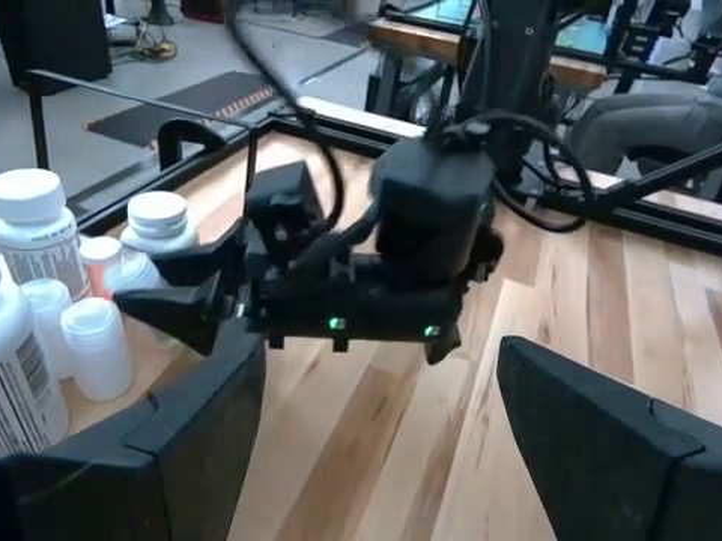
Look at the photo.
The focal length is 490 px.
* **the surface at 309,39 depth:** 428.0 centimetres
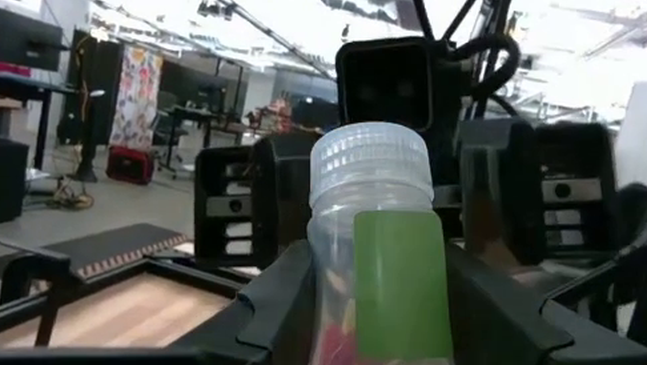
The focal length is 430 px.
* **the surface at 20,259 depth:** 57.8 centimetres
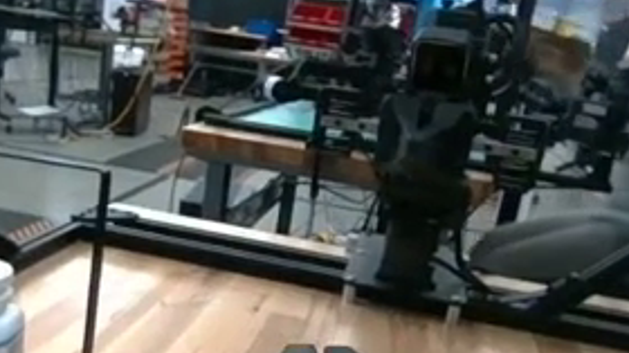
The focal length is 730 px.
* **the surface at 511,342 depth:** 71.8 centimetres
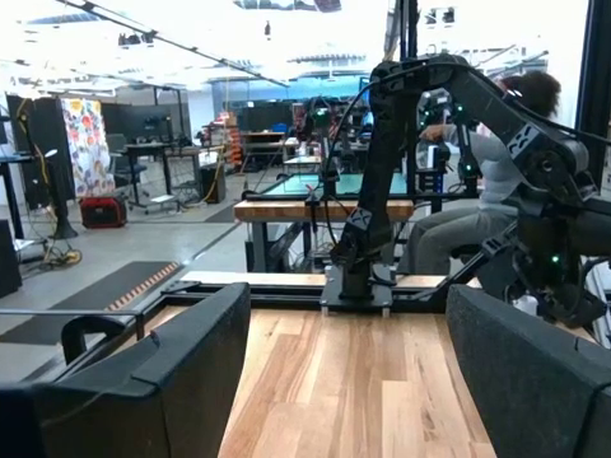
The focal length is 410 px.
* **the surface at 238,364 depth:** 9.6 centimetres
